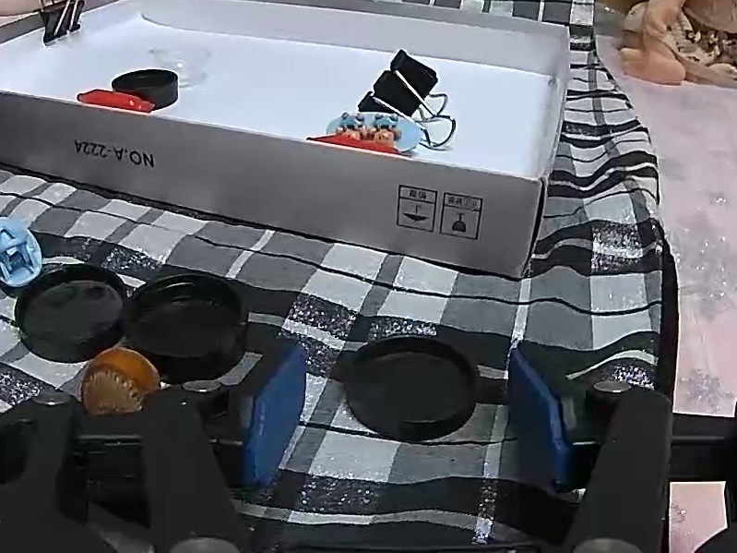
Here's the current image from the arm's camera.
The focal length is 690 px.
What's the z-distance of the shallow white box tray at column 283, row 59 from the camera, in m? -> Depth: 0.399 m.
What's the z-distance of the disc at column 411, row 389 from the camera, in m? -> Depth: 0.168 m.
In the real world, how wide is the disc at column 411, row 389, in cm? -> That'd be about 3.3 cm.
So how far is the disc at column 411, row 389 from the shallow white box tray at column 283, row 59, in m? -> Looks like 0.274 m.
